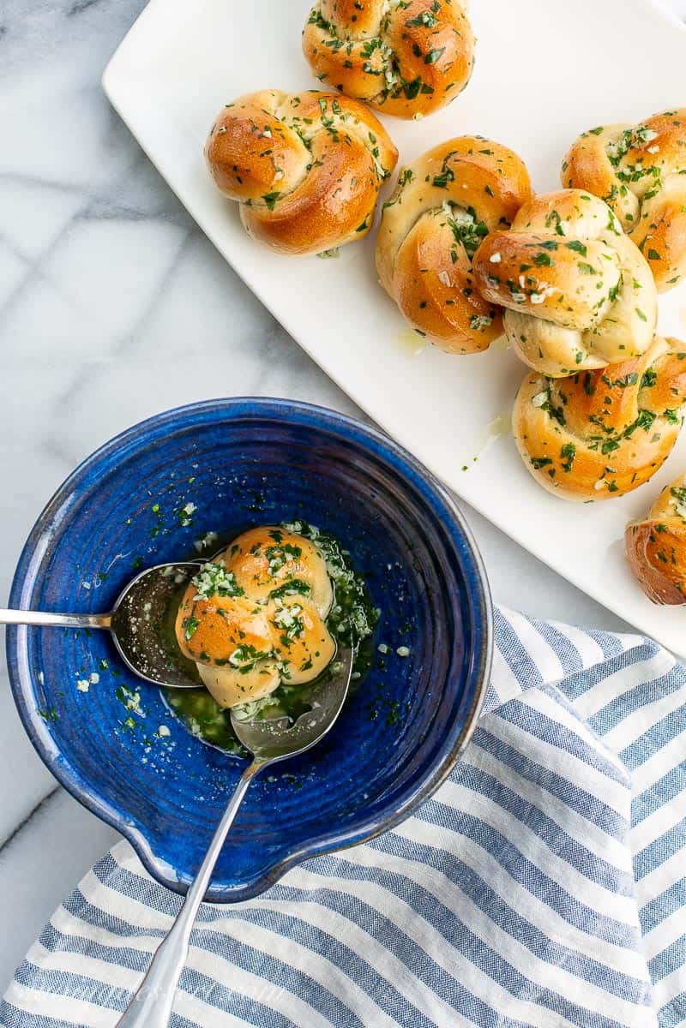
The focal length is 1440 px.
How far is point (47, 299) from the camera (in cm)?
51.5
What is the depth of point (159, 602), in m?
0.466
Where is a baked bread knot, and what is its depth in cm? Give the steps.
Location: (448, 238)
Opposite edges: (430, 339), (467, 135)
Apparent size = √((467 − 430)² + (339 − 135)²) = 207 px
True size ≈ 7.0 cm
Depth = focal length × true size / apparent size = 1440 × 7.0 / 207 = 48.7 cm
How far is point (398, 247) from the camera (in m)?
0.491
